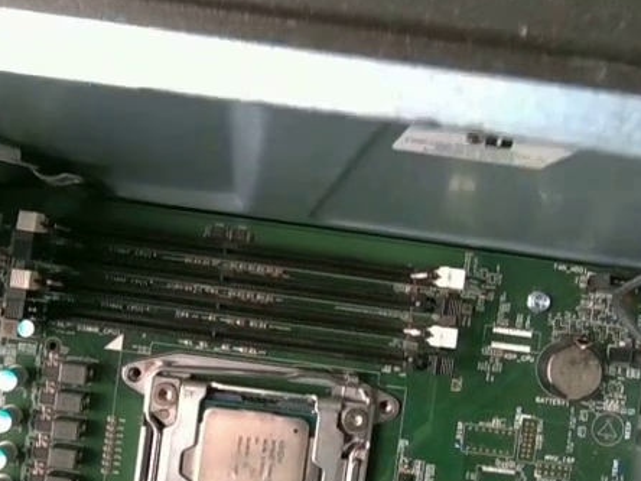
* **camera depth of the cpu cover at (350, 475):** 21 centimetres
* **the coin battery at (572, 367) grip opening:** 2 centimetres
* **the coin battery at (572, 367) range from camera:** 21 centimetres
